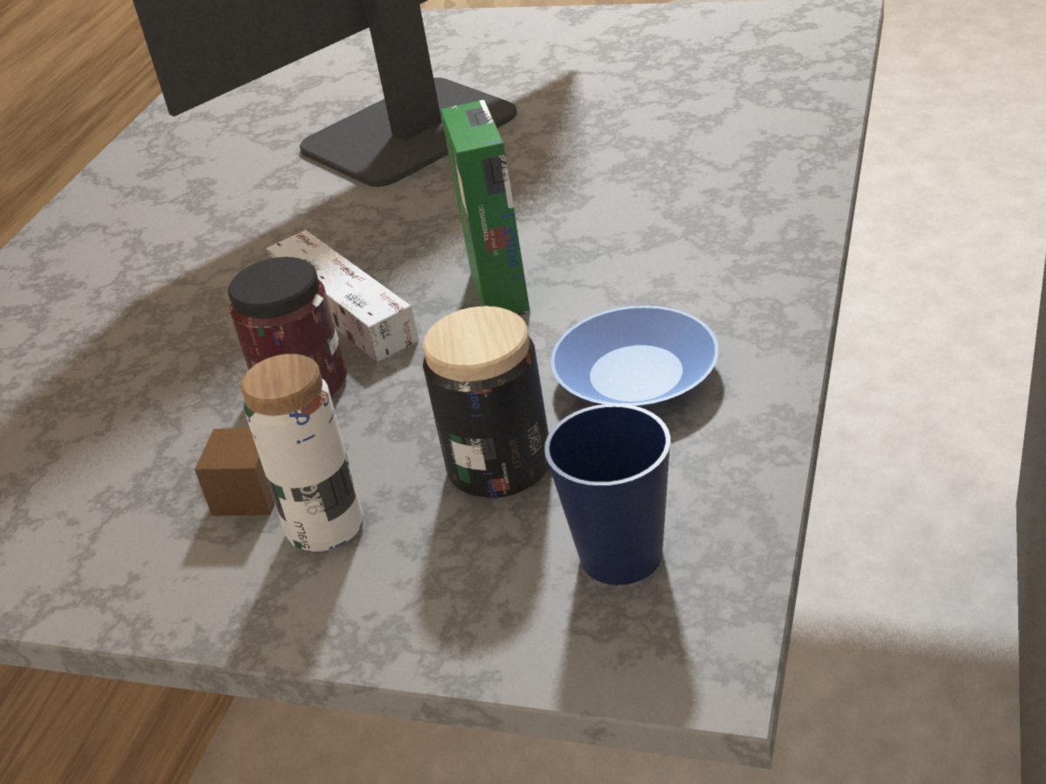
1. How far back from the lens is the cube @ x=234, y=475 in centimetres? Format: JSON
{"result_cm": 104.4}
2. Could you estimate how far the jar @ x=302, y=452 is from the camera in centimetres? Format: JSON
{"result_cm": 96.0}
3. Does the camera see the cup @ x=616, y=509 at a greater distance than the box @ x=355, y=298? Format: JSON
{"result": false}
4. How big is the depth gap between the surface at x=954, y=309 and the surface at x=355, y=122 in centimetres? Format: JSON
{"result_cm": 99.6}
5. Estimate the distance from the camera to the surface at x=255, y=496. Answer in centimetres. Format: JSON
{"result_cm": 105.6}
